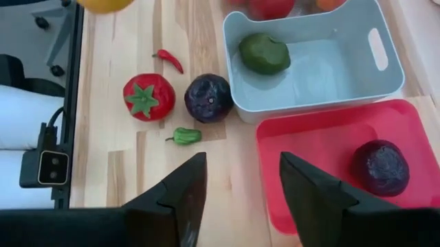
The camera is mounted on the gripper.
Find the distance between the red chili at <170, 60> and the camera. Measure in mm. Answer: About 354 mm.
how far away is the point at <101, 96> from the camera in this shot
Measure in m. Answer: About 0.354 m.
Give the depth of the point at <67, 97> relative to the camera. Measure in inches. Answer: About 14.0 in.
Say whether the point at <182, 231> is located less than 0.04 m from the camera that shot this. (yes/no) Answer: No.
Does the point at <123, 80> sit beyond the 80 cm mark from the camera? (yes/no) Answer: No.
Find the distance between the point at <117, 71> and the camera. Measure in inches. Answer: About 14.3 in.
